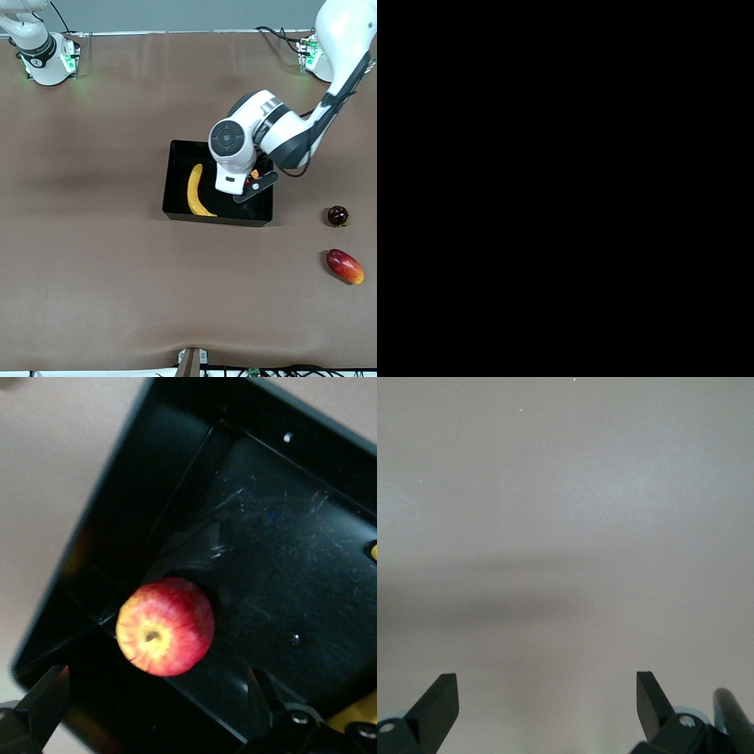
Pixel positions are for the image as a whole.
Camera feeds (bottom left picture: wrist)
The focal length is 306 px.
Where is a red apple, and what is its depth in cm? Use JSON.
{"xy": [165, 626], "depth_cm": 20.8}
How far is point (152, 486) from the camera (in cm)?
21.6
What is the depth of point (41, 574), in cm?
32.0
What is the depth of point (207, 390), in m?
0.188
